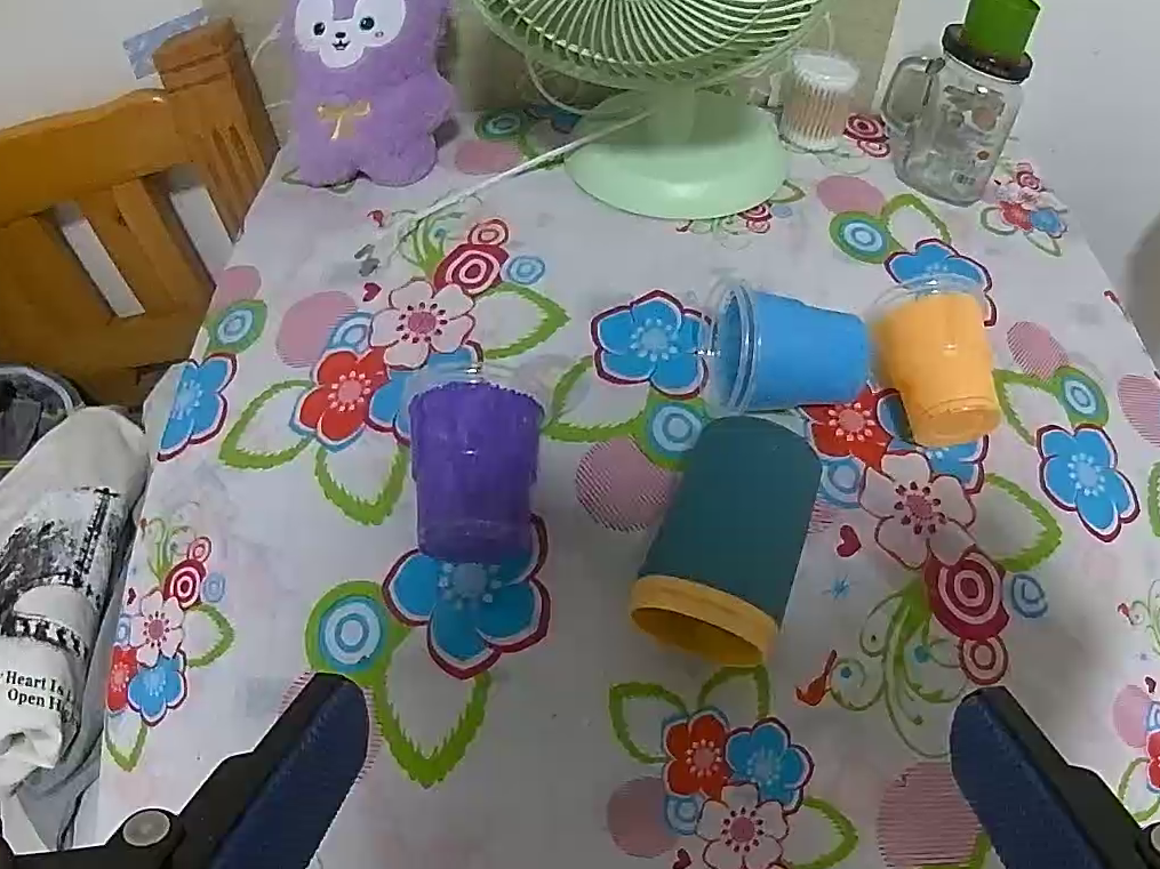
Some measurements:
**Question:** If the arm is centered on the blue cup at 790,352 and needs to be centered on the purple plush toy, does it move right or left in the camera view?
**Answer:** left

**Question:** Is it wrong to say that the cotton swab jar sits left of the purple plush toy from the camera's point of view?
**Answer:** yes

**Question:** Would a gripper entering from the right border of the photo reach the orange cup at 938,367 sooner than one entering from the left border?
**Answer:** yes

**Question:** Which way, left or right, should the view swing so the shot moves off the purple cup at 471,469 and onto the cotton swab jar?
**Answer:** right

**Question:** Sorting the blue cup at 790,352 and the purple cup at 471,469 by pixel x in ascending order, which comes first, the purple cup at 471,469 or the blue cup at 790,352?
**Answer:** the purple cup

**Question:** If this image were displayed normally, would the orange cup at 938,367 show up on the left or right half?
**Answer:** right

